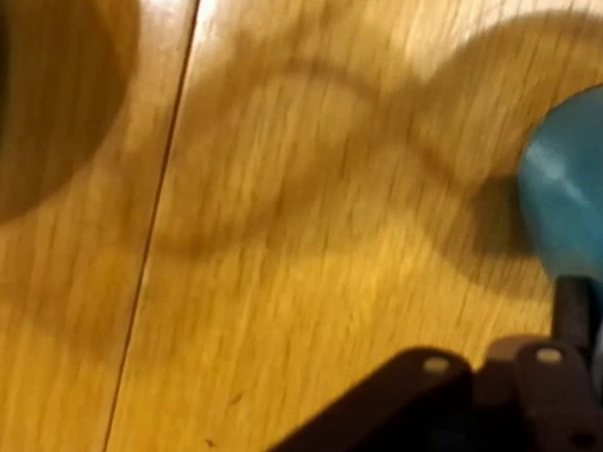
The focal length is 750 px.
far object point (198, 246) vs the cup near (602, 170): point (198, 246)
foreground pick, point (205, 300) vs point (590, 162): point (590, 162)
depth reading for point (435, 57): 240 mm
